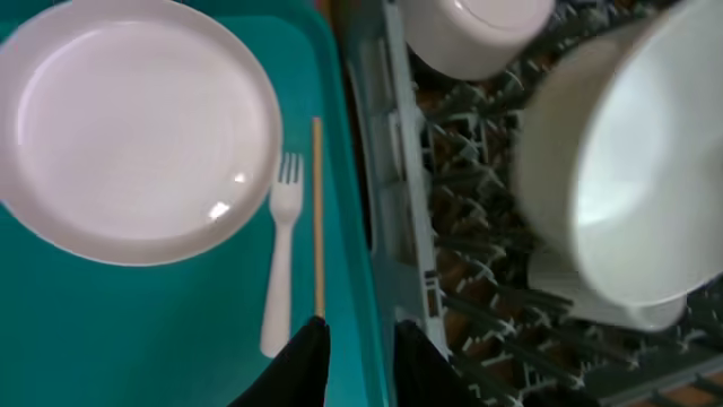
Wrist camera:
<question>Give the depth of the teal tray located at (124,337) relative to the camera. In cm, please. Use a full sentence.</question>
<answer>The teal tray appears at a camera distance of 26.4cm.</answer>
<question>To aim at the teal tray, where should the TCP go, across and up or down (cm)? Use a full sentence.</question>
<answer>The gripper is lined up with the teal tray once it moves 17.2cm left and 13.1cm down.</answer>
